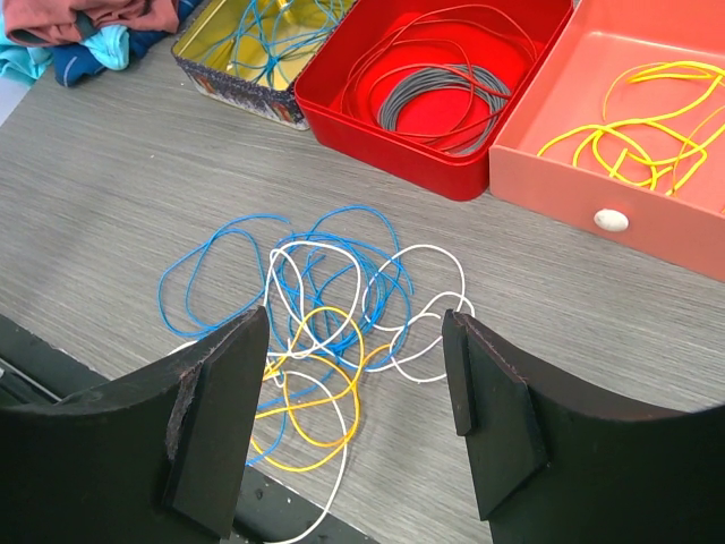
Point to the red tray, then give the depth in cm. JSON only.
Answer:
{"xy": [374, 143], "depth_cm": 36.8}

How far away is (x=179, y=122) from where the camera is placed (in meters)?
0.493

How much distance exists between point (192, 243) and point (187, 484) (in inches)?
14.60

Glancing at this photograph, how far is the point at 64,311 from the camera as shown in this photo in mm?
432

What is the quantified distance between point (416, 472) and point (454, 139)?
273mm

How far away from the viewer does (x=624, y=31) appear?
1.265ft

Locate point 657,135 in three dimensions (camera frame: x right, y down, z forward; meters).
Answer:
(0.233, -0.108, 0.349)

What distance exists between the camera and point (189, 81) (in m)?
0.517

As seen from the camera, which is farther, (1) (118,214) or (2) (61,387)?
(1) (118,214)

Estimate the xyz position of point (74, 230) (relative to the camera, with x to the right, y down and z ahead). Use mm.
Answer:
(-311, -44, 470)

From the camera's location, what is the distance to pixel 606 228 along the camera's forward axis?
0.307 m

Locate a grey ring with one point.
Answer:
(448, 85)

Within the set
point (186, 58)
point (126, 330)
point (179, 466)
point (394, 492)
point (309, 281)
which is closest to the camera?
point (179, 466)

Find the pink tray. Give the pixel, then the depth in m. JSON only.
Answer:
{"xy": [589, 198], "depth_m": 0.303}

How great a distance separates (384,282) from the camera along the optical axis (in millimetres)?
360

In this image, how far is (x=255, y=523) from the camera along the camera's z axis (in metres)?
0.326

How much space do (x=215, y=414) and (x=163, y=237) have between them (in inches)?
14.99

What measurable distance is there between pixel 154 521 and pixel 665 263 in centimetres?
35.0

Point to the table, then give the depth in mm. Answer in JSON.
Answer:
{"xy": [125, 193], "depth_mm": 473}

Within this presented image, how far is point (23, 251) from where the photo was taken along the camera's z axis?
47.7cm

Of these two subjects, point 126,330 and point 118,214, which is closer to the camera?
point 126,330
